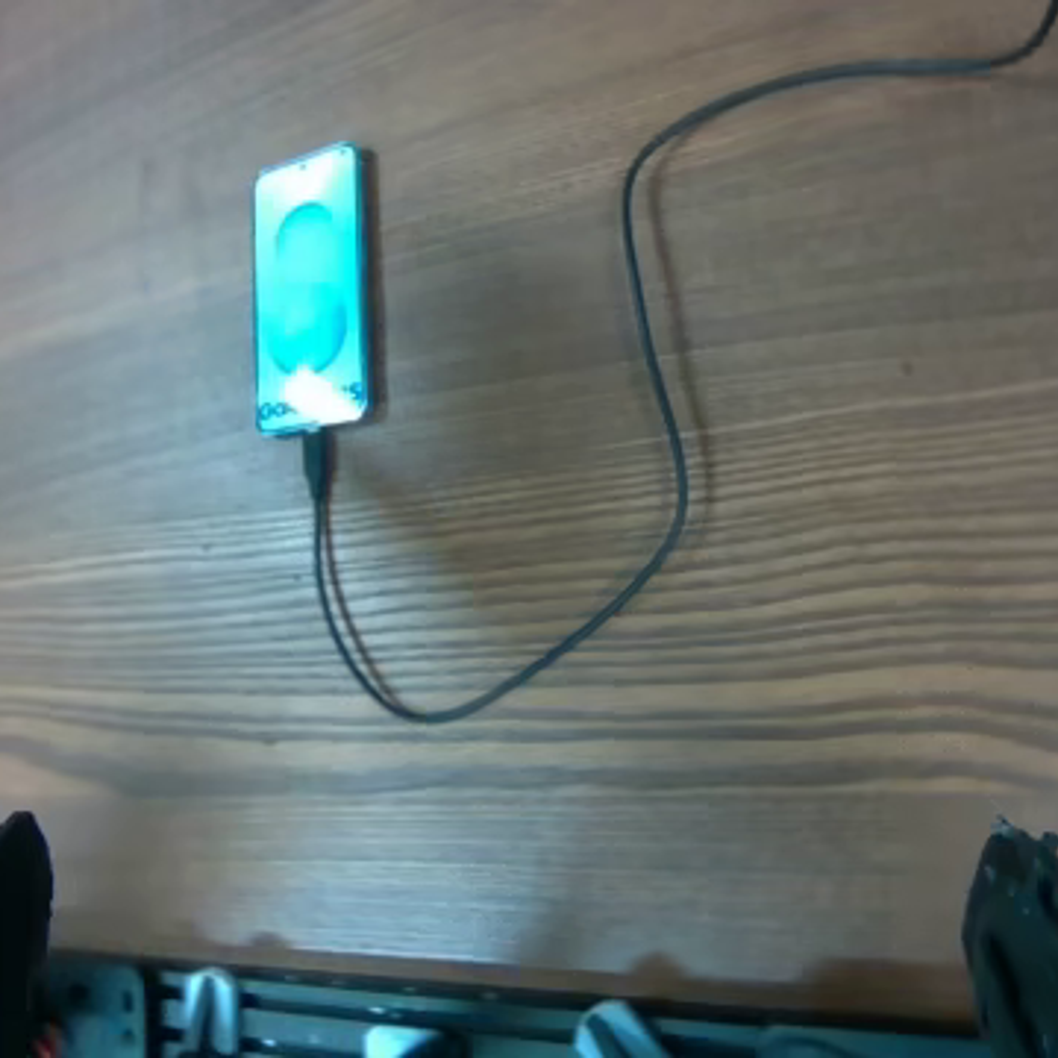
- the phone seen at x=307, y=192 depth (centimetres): 50
